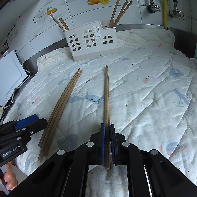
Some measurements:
What's the camera's distance to the single chopstick at x=106, y=94? (Unit: cm) Its depth is about 16.9 centimeters.
What's the camera depth reading for the holder at x=91, y=42? (Unit: cm) Its depth is about 30.1 centimeters.
how far away is the spot at x=91, y=57 from the camera in this shot
(Unit: cm) It's roughly 34.2 centimeters from the lens.
So how far is the single chopstick at x=106, y=94 from the holder at x=91, y=42? (Unit: cm) Around 24.3 centimeters, point to point.
Distance, the spot at x=37, y=76 to the spot at x=91, y=121? (Unit: cm) Best guess: 43.9 centimeters.
